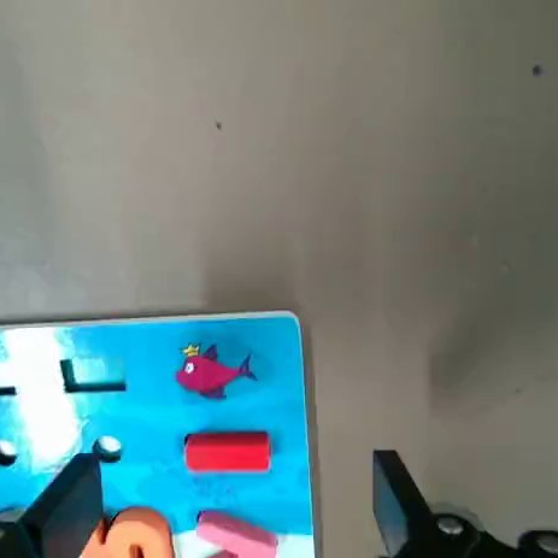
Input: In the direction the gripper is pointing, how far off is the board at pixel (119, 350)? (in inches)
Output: 1.1 in
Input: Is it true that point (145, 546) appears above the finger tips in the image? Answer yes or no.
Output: No
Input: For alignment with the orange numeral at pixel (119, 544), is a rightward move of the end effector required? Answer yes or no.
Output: No
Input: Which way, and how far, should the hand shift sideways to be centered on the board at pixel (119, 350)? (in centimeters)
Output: 4.8 cm left
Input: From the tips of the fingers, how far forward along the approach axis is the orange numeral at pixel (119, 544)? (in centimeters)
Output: 3.2 cm
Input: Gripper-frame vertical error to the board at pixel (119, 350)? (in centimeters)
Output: 2.9 cm up
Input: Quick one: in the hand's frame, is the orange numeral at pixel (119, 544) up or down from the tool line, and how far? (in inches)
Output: 2.2 in down
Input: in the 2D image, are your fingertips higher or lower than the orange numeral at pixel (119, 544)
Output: Higher
